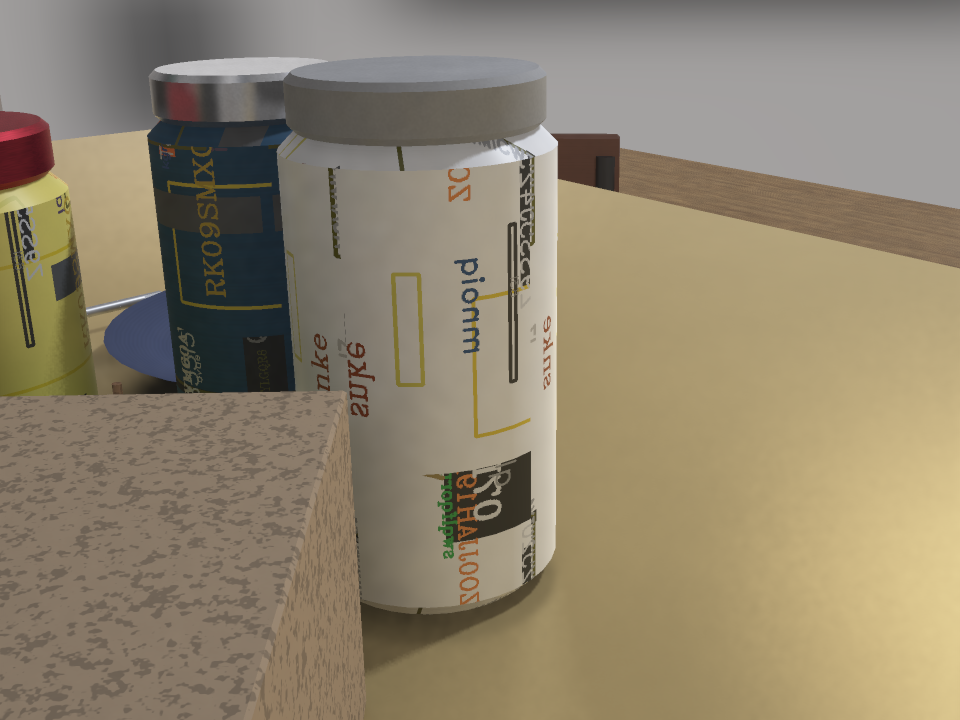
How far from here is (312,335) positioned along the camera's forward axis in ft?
0.982

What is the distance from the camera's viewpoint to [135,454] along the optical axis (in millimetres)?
224

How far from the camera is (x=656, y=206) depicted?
2.615ft

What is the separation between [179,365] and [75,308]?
0.048m

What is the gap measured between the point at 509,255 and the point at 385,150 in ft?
0.133

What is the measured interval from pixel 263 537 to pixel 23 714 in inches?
2.03

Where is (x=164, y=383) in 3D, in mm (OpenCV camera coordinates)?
(-136, 10, 493)

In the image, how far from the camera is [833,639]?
0.306m

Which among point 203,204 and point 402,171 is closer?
point 402,171

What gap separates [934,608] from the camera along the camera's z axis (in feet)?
1.047

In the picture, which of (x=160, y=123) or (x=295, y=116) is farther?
(x=160, y=123)

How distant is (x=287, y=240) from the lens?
0.301m

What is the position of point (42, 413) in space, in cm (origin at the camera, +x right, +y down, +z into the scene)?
(-9.4, 1.1, 24.5)

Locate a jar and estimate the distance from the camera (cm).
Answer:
(430, 312), 28.4 cm

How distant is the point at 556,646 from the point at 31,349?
166 millimetres

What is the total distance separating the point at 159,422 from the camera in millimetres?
239

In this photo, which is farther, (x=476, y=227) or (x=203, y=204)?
(x=203, y=204)

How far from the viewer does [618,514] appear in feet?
1.228
